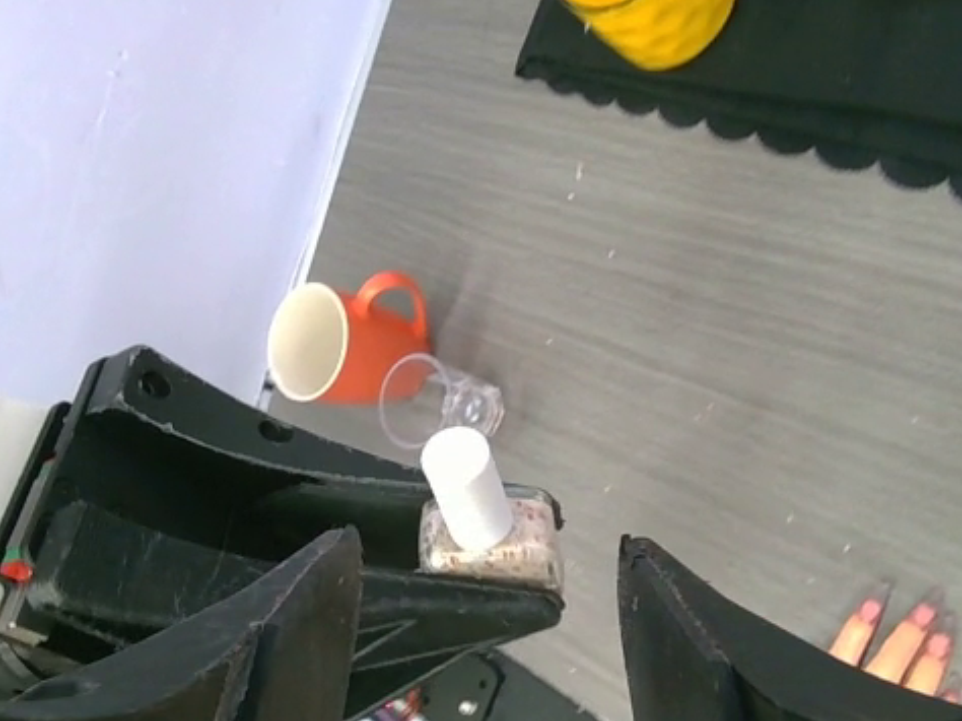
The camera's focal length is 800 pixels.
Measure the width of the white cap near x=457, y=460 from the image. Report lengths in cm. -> 1.5 cm
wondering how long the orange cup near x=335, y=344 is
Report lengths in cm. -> 11.5 cm
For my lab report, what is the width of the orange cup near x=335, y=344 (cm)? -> 7.7 cm
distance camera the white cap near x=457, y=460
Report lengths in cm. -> 17.6 cm
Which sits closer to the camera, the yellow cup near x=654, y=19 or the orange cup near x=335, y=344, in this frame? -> the yellow cup
